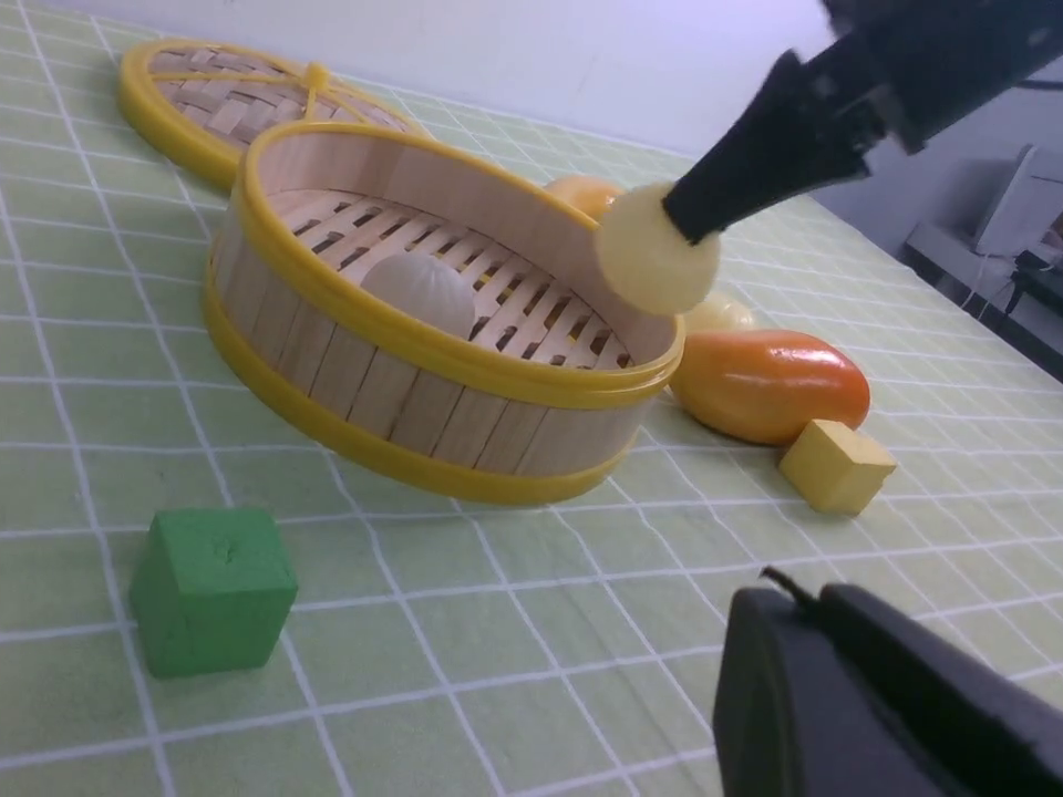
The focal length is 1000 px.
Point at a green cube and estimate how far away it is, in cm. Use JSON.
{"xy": [214, 588], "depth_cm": 27.1}
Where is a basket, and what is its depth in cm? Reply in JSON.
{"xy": [489, 416], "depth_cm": 38.3}
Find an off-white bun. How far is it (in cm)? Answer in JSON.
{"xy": [657, 269], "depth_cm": 44.9}
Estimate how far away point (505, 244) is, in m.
0.56
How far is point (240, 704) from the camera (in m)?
0.28
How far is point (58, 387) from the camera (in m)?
0.36
